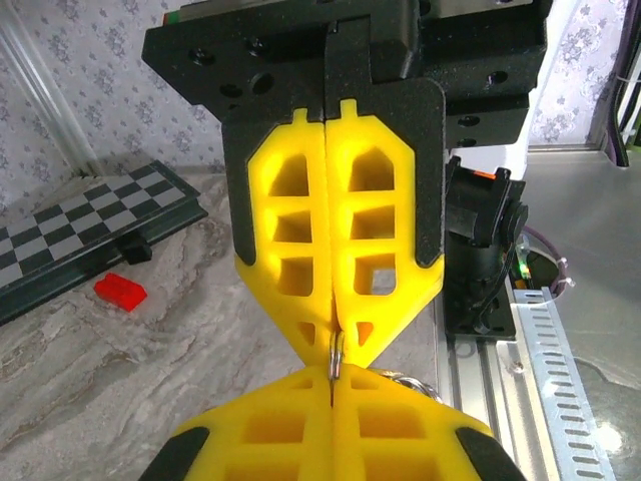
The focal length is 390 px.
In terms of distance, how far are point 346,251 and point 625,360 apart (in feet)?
1.350

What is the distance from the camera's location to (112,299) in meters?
0.500

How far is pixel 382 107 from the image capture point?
0.280ft

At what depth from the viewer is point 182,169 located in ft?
2.717

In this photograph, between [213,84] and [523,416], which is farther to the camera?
[523,416]

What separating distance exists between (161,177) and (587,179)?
0.684 metres

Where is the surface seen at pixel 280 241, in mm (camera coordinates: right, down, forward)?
(-11, 0, 99)

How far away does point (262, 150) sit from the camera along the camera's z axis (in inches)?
3.69

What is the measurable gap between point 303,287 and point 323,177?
3.1cm

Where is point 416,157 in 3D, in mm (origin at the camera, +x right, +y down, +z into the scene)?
(20, -18, 85)

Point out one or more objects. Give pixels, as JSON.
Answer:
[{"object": "keyring", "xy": [335, 357]}]

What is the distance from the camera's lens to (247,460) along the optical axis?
0.192 feet

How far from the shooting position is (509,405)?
1.155 feet

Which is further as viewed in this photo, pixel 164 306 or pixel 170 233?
pixel 170 233

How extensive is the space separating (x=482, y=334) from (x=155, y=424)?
336 mm

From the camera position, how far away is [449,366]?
38.9 cm

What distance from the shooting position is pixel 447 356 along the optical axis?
397mm

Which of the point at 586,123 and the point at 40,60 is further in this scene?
the point at 40,60
